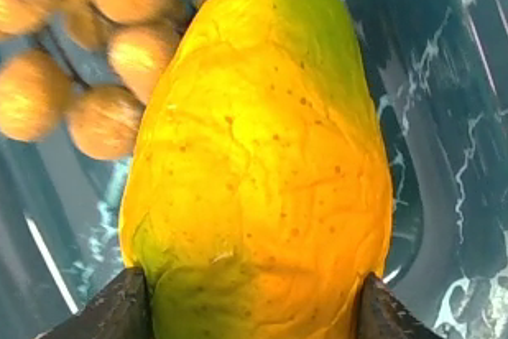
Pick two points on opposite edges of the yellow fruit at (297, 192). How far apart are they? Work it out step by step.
Physical size ≈ 5.8 cm
Edge pixels: (135, 153), (391, 216)
Size in the image = sqrt((391 - 135)^2 + (216 - 153)^2) = 264 px
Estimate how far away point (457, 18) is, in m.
0.223
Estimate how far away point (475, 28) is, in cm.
22.2
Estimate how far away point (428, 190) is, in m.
0.236
